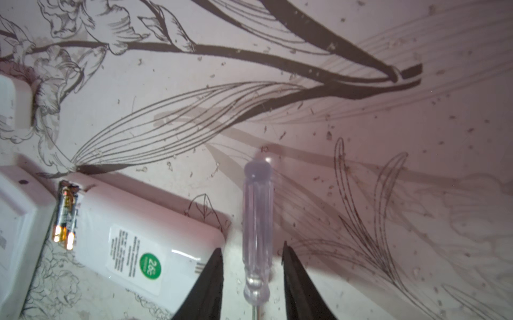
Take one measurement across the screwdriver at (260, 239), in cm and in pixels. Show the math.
Real size ≈ 1.7 cm
Edges: (242, 239), (272, 240)
Apparent size = sqrt((272 - 242)^2 + (240 - 239)^2) = 30 px
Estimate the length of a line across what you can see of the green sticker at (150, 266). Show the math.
Real size ≈ 1.6 cm
Edges: (146, 253), (154, 279)
Apparent size = sqrt((154 - 146)^2 + (279 - 253)^2) = 27 px
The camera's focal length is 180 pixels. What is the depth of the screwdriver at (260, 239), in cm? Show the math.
Depth = focal length * real size / apparent size = 180 * 1.7 / 30 = 10.2 cm
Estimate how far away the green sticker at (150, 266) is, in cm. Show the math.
Depth = focal length * real size / apparent size = 180 * 1.6 / 27 = 10.7 cm
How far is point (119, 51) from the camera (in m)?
0.125
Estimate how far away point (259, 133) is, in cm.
10.6
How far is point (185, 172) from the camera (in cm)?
12.0
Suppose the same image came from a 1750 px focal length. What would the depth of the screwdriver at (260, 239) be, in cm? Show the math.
Depth = focal length * real size / apparent size = 1750 * 1.7 / 30 = 99.2 cm
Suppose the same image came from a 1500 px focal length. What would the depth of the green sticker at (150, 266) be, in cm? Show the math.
Depth = focal length * real size / apparent size = 1500 * 1.6 / 27 = 88.9 cm
